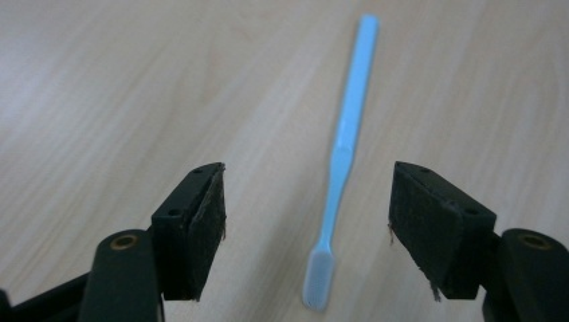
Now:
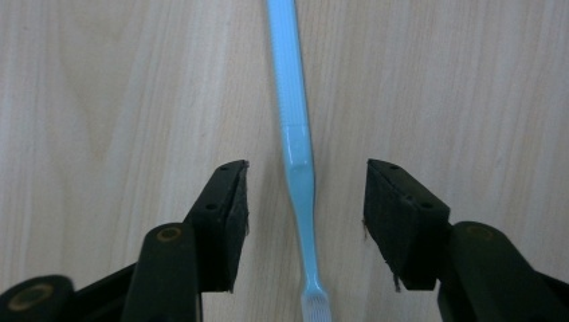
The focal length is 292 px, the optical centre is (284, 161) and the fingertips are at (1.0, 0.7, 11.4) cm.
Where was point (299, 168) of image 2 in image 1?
[343, 149]
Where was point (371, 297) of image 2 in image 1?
[369, 278]
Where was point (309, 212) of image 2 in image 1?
[340, 185]
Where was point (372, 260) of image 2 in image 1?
[380, 247]
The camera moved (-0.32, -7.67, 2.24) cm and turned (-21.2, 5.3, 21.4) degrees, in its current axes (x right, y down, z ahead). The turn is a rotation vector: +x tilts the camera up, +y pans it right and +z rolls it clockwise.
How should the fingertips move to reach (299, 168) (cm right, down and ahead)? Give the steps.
Same point in image 1: (343, 149)
Lens distortion: small
Corrected for the turn = (343, 149) rotated by (21.2, -5.3, -21.4) degrees = (290, 19)
Parallax in y = 19 − 168 = -149 px
Pixels from centre = 19 − 161 = -142 px
Depth = (focal length × move down − pixels from centre × move ahead) / parallax = (292 × (-7.67) − (-142) × 2.24) / (-149) = (-2239.64 − (-318.08)) / (-149) = -1921.56 / (-149) = 12.9 cm
Right of the camera = (x − centre x) × depth / focal length = (299 − 284) × 12.9 / 292 = 0.7 cm
Down from the camera = (y − centre y) × depth / focal length = (168 − 161) × 12.9 / 292 = 0.3 cm
Offset = (right, down, depth) − fingertips = (0.7, 0.3, 12.9) − (1.0, 0.7, 11.4) = (-0.3, -0.4, 1.5) cm
Would closing now pinch that exact spot? no
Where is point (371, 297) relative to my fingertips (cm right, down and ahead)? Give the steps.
Same point in image 1: (369, 278)
Lens distortion: small
Corrected for the turn = (369, 278) rotated by (21.2, -5.3, -21.4) degrees = (351, 135)
Parallax in y = 135 − 297 = -162 px
Pixels from centre = 135 − 161 = -26 px
Depth = (focal length × move down − pixels from centre × move ahead) / parallax = (292 × (-7.67) − (-26) × 2.24) / (-162) = (-2239.64 − (-58.24)) / (-162) = -2181.4 / (-162) = 13.5 cm
Right of the camera = (x − centre x) × depth / focal length = (371 − 284) × 13.5 / 292 = 4.0 cm
Down from the camera = (y − centre y) × depth / focal length = (297 − 161) × 13.5 / 292 = 6.3 cm
Offset = (right, down, depth) − fingertips = (4.0, 6.3, 13.5) − (1.0, 0.7, 11.4) = (3.0, 5.6, 2.1) cm
Would closing now pinch that exact spot? no
